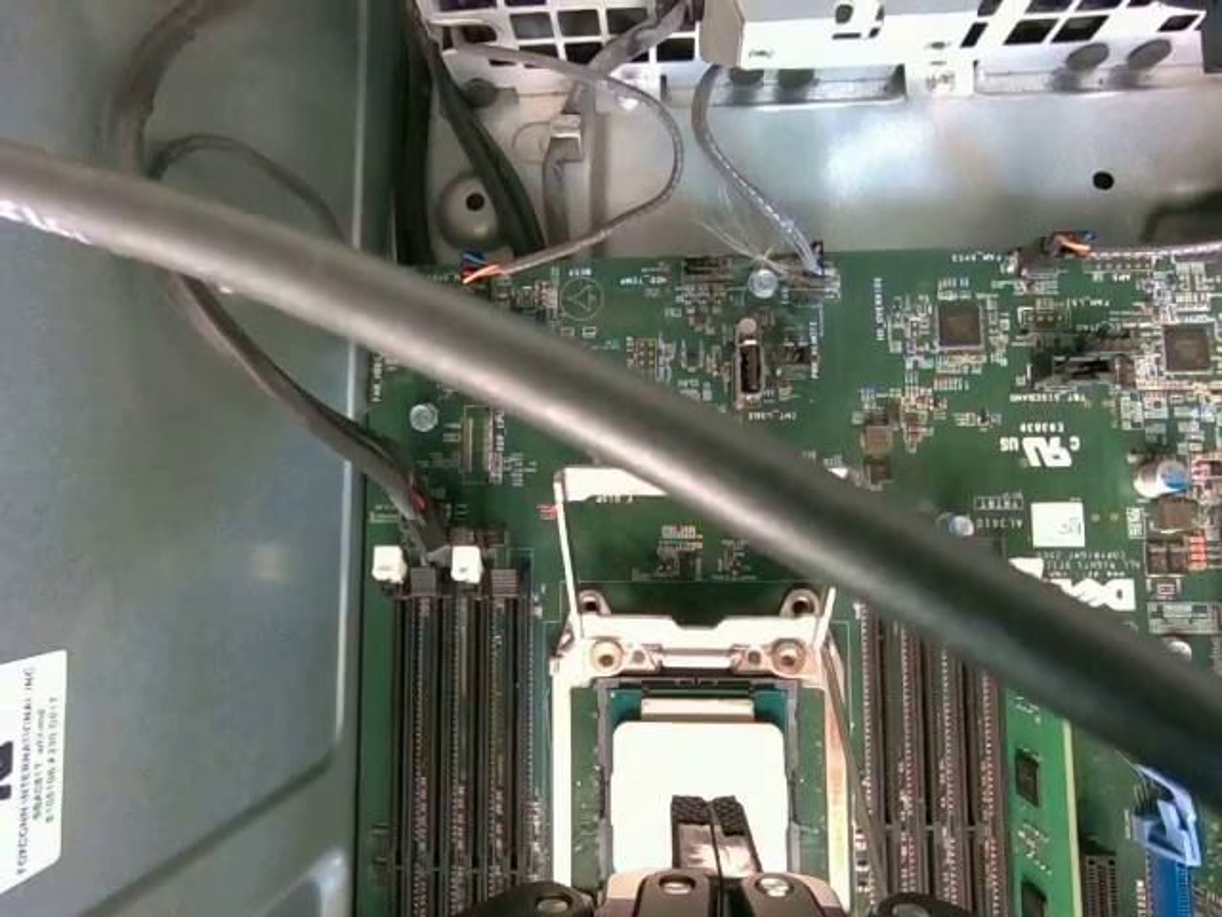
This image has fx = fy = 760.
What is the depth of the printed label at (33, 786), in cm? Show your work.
True span: about 3.0 cm
Edge pixels: (33, 658), (33, 875)
Span in the image = 875 - 658 = 217 px
Distance = focal length * true span / span in the image = 760 * 3.0 / 217 = 10.5 cm
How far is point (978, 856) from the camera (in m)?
0.185
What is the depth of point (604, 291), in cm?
21.1
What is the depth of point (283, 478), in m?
0.171
